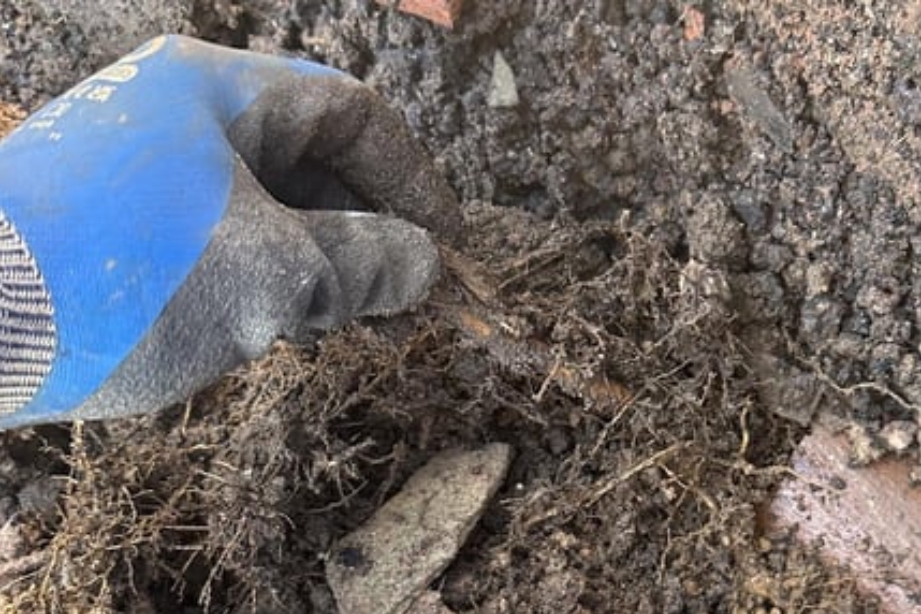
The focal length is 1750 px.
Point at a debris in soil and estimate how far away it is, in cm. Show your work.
Pixel: (413, 537)
Edge pixels: (340, 612), (499, 445)
Apparent size = sqrt((499 - 340)^2 + (612 - 445)^2) = 231 px
True size: about 7.0 cm
Distance = focal length * true size / apparent size = 1750 * 7.0 / 231 = 53.0 cm
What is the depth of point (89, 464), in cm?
52.8
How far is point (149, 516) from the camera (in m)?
0.53
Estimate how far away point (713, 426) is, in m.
0.55
